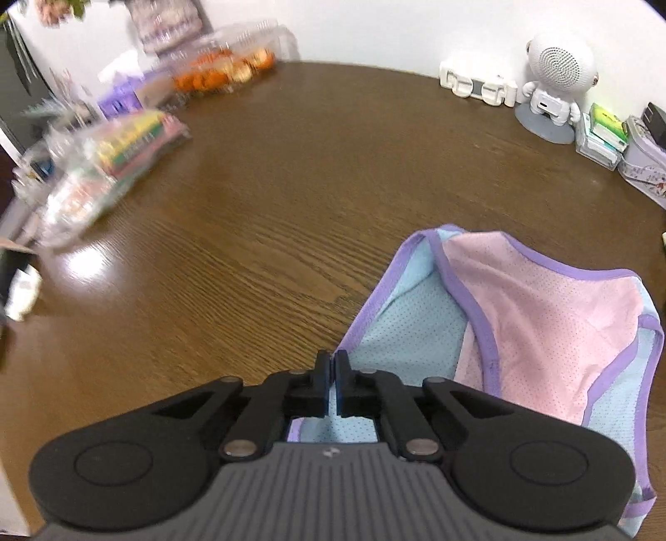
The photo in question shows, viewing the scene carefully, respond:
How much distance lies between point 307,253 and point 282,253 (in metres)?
0.020

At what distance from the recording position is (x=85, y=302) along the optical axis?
0.256 meters

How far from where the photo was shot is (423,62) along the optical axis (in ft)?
1.134

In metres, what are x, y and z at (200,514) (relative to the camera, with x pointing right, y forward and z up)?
(-0.022, 0.037, -0.038)

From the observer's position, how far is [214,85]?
406mm

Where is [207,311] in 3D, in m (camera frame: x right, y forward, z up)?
(-0.097, 0.226, -0.022)

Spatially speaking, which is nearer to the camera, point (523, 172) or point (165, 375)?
point (165, 375)

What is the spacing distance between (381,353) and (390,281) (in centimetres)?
4.9

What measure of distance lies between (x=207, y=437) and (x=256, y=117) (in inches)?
15.35

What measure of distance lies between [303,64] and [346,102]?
18.1cm

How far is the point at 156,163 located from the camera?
34.9cm

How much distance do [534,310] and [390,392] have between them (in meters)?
0.155

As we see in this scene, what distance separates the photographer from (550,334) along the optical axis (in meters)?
0.170

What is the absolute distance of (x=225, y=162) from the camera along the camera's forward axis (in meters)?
0.314

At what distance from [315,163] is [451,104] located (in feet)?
0.628

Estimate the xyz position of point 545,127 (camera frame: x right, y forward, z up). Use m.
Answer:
(0.247, 0.267, 0.182)

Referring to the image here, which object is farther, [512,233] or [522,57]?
[522,57]

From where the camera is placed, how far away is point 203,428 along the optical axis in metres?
0.062

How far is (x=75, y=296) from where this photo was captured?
263 millimetres

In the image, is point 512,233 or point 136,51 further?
point 136,51

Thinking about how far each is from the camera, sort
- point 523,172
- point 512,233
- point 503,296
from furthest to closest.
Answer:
1. point 523,172
2. point 512,233
3. point 503,296

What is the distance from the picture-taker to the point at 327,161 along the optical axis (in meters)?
0.286

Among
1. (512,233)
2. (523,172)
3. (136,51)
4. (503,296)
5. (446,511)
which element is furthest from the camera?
(136,51)
